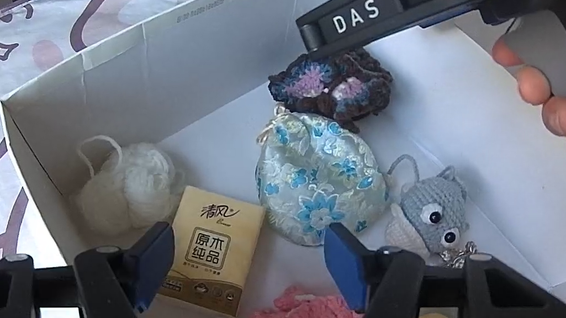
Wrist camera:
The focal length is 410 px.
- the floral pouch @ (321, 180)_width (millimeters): 94
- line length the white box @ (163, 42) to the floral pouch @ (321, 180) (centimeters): 13
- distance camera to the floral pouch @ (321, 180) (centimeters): 27
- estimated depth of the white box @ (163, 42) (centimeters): 24
